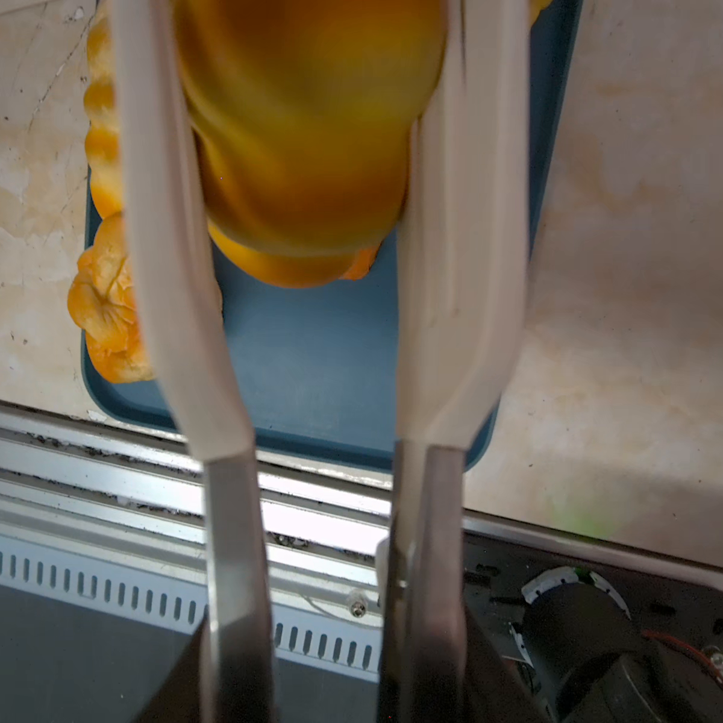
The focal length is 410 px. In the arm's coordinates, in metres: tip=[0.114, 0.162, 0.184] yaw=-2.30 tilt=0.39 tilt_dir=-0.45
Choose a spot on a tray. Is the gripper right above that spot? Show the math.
Tray: pixel (309, 340)
Spot straight below the gripper: (357, 410)
Gap right in the picture ~ -0.030 m
Gap up in the picture ~ 0.043 m
Picture right, in the arm's axes = (cos(yaw), sin(yaw)) = (cos(-2.30), sin(-2.30)) = (-0.666, -0.746)
Picture up, in the arm's axes = (-sin(yaw), cos(yaw)) = (0.746, -0.666)
Move = gap right * picture right + gap up * picture up = -0.030 * (-0.666, -0.746) + 0.043 * (0.746, -0.666) = (0.052, -0.006) m
New position = tip + move = (0.114, 0.162) + (0.052, -0.006) = (0.166, 0.156) m
Distance to move = sqrt(0.052**2 + (-0.006)**2) = 0.052 m
Lined up (within 0.02 m)? 0.052 >= 0.02, so no
